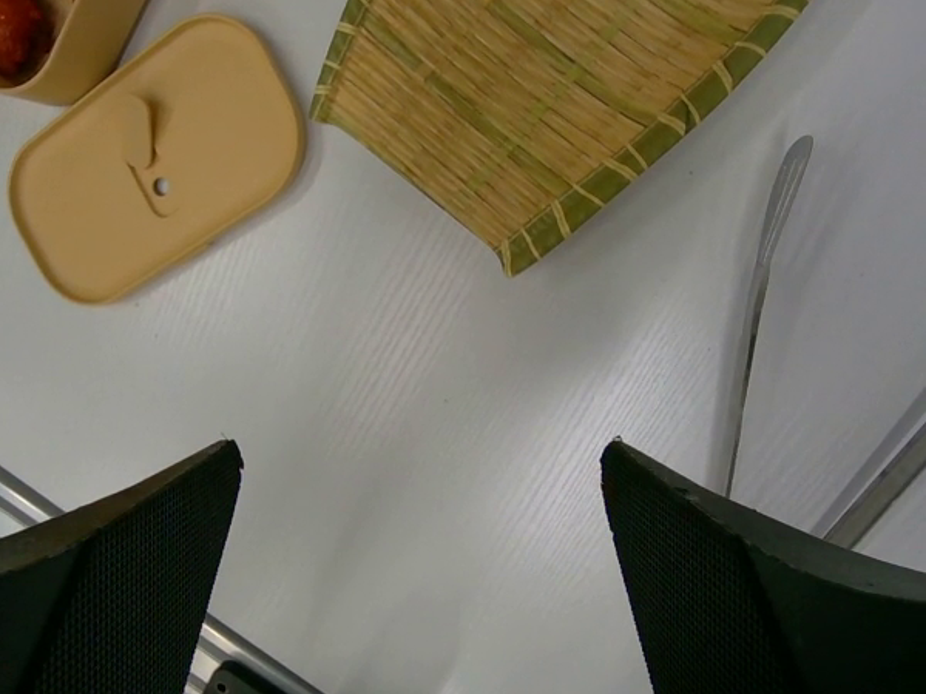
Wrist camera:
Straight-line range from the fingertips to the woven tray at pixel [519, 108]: 19 cm.
